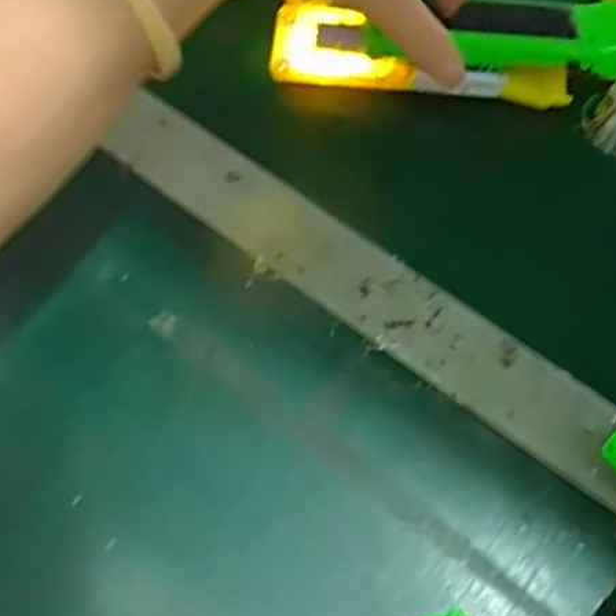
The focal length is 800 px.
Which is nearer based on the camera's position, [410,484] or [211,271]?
[410,484]

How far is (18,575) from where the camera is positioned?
1.123 ft

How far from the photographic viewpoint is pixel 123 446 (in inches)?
14.33

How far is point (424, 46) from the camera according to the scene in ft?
1.201

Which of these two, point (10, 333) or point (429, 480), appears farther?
point (10, 333)

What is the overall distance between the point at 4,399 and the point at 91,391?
36 mm

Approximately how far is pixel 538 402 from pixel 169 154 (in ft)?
0.736

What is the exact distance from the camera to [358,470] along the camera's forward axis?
0.350 meters

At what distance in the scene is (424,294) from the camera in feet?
1.258

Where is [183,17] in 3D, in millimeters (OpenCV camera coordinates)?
(-50, -119, 333)

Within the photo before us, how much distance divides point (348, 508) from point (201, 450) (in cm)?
7.0

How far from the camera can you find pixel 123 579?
1.122 feet

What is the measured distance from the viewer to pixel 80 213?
39.4cm

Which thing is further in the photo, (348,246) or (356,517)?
(348,246)

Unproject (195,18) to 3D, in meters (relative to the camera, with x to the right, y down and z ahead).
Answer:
(-0.046, -0.120, 0.337)

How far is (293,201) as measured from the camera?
413 millimetres

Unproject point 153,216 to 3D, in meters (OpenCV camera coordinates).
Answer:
(-0.074, -0.045, 0.400)

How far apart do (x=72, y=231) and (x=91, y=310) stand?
0.040 m

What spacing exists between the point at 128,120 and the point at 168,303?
10.8 cm

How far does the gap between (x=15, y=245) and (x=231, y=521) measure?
0.163 meters

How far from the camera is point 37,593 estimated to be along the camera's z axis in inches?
13.40
